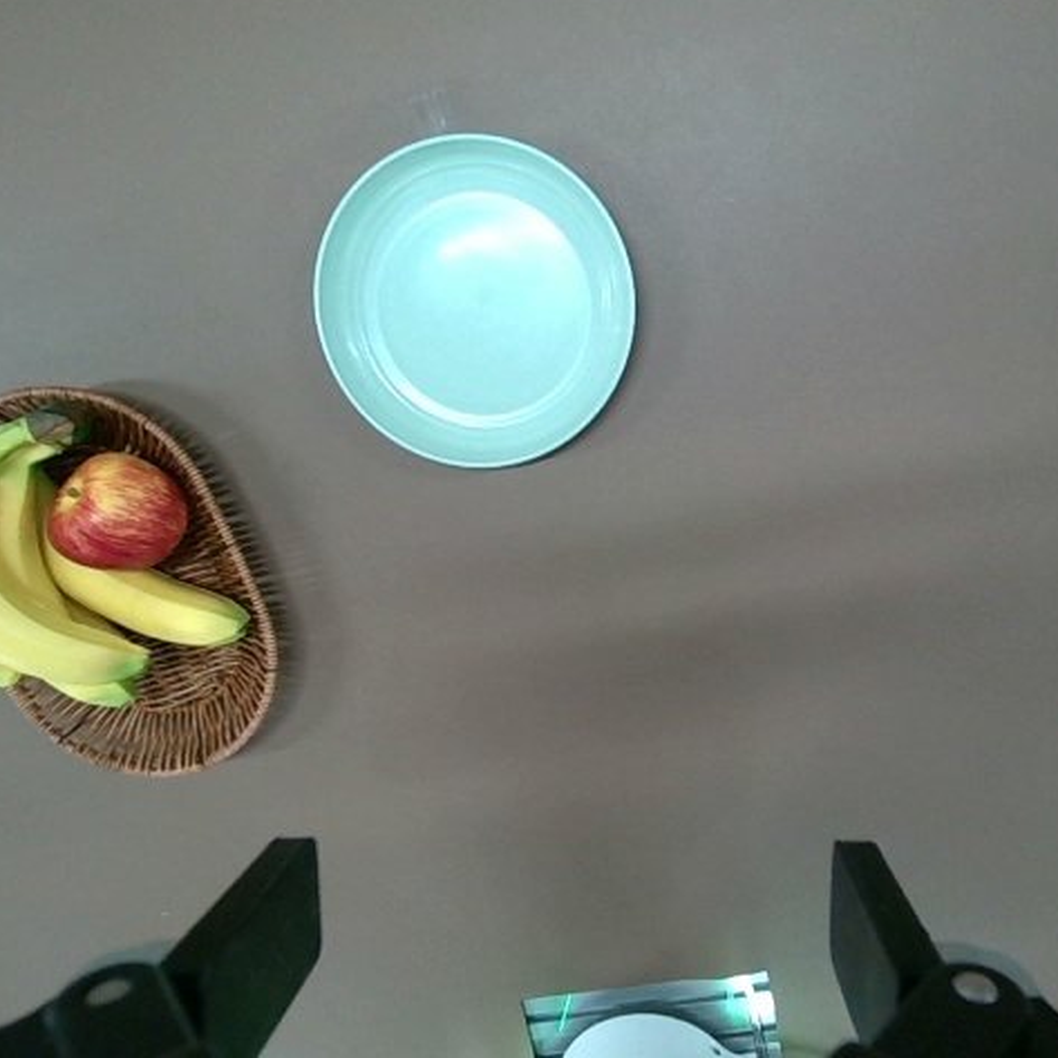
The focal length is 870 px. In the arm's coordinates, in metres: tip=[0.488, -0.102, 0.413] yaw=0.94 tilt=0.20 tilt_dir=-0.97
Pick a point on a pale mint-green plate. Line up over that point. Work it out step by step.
Pale mint-green plate: pixel (475, 291)
Where the gripper would land: (660, 448)
Gap right in the picture ≈ -0.115 m
Gap up in the picture ≈ 0.101 m
Picture right, in the arm's axes = (cos(yaw), sin(yaw)) = (cos(0.94), sin(0.94)) = (0.590, 0.808)
Picture up, in the arm's axes = (-sin(yaw), cos(yaw)) = (-0.808, 0.590)
Move = gap right × picture right + gap up × picture up = -0.115 × (0.590, 0.808) + 0.101 × (-0.808, 0.590) = (-0.149, -0.033) m
New position = tip + move = (0.488, -0.102) + (-0.149, -0.033) = (0.339, -0.135) m
Length of the move = √((-0.149)² + (-0.033)²) = 0.153 m
Already lined up (within 0.02 m)? 0.153 ≥ 0.02, so no
